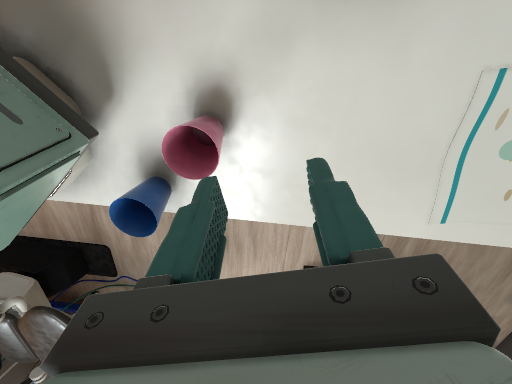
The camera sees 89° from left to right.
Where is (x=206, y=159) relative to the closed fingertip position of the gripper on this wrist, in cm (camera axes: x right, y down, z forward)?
(-7.0, -4.0, 18.6)

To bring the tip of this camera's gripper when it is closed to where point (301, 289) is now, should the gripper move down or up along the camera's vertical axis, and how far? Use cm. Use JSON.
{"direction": "down", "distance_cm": 2.5}

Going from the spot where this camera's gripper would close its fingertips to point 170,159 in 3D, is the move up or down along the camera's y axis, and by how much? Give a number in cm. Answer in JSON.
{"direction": "up", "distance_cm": 3.6}

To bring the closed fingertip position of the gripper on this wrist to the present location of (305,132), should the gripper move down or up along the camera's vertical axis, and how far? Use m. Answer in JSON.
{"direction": "up", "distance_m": 0.077}

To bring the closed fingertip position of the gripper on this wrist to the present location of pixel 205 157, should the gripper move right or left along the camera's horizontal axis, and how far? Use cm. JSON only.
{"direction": "left", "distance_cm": 7.2}

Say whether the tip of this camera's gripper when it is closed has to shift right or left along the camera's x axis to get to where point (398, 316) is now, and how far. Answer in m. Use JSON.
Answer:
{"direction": "right", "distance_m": 0.023}

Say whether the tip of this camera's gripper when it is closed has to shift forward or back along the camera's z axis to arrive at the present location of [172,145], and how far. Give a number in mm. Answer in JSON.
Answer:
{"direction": "forward", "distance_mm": 157}

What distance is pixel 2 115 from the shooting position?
0.753ft

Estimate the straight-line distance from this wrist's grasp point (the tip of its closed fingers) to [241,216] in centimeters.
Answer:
27.9

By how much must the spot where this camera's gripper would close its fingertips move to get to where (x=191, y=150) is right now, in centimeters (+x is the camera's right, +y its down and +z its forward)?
(-9.1, -5.3, 19.1)

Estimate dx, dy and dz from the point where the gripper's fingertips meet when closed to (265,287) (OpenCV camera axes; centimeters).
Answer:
(-0.3, 2.6, -9.0)

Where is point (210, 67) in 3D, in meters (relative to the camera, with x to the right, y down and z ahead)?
(-0.056, -0.152, 0.316)

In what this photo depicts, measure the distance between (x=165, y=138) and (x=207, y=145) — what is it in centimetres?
8.8

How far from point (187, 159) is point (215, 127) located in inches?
2.17

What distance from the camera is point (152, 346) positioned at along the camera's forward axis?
0.056 meters

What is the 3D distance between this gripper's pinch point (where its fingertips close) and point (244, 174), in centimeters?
23.6

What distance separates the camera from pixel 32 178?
23.5 centimetres

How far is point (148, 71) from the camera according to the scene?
32.5 centimetres

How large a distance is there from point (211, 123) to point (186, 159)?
56 millimetres

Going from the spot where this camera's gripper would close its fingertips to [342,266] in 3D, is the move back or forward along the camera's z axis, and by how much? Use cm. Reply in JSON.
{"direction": "back", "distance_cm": 8.9}
